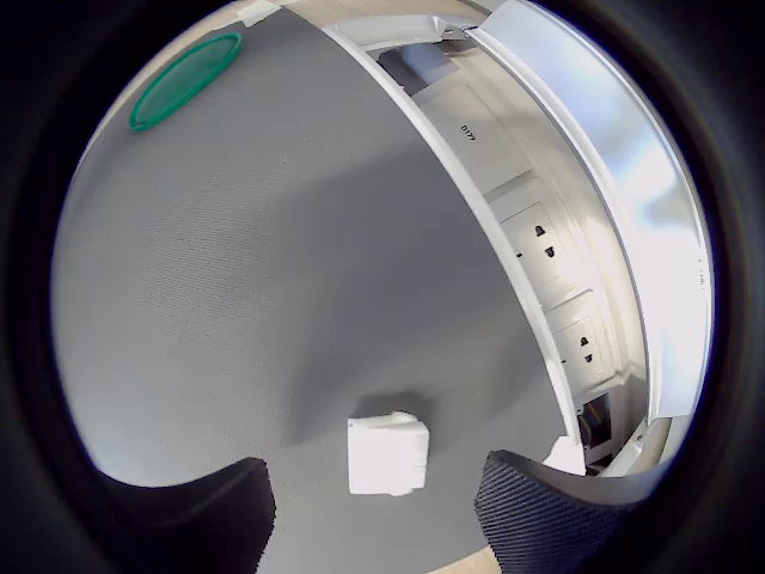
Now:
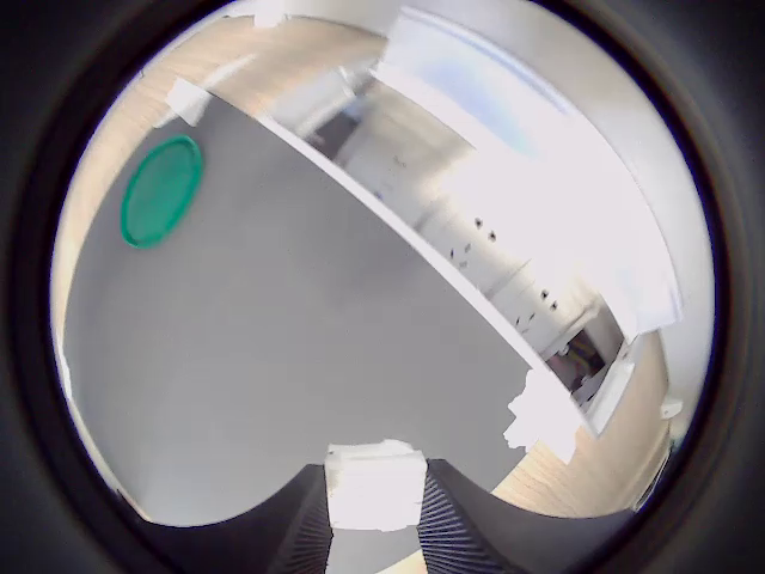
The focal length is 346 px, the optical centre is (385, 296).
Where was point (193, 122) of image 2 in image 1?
[249, 24]
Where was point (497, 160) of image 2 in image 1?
[588, 162]
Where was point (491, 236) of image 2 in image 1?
[549, 250]
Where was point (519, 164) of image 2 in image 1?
[609, 176]
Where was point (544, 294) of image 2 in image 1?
[583, 342]
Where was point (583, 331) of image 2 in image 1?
[604, 396]
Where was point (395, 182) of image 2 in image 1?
[457, 152]
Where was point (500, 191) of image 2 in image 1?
[572, 206]
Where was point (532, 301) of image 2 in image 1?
[568, 345]
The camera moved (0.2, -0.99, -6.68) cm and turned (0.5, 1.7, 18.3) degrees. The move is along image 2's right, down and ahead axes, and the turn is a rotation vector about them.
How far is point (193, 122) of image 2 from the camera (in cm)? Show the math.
Same point in image 1: (249, 24)
Lens distortion: too large to triangulate
Depth ≈ 16.8 cm
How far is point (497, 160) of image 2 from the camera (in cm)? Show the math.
Same point in image 1: (588, 162)
Lens distortion: too large to triangulate
Depth ≈ 20.3 cm
